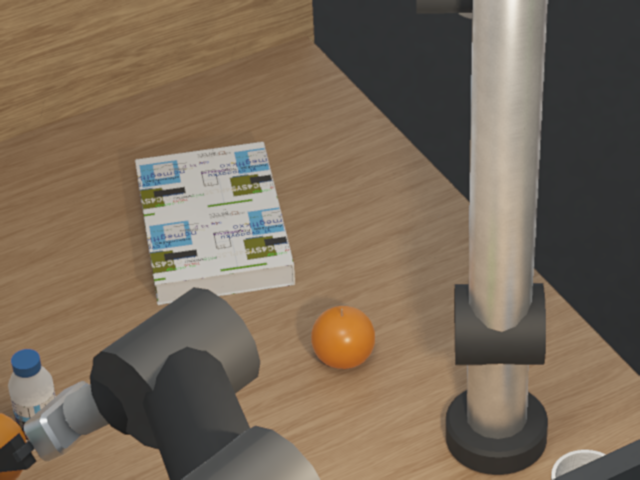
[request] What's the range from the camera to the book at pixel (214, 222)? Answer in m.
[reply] Around 2.24 metres.
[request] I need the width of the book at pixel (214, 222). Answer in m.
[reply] Around 0.16 metres.
